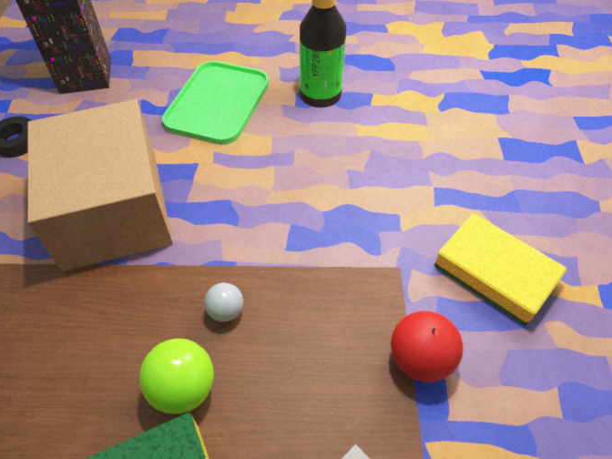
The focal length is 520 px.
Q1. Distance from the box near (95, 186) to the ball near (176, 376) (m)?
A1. 0.220

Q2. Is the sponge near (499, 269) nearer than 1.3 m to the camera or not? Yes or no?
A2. Yes

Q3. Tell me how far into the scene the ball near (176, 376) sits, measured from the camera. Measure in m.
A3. 0.443

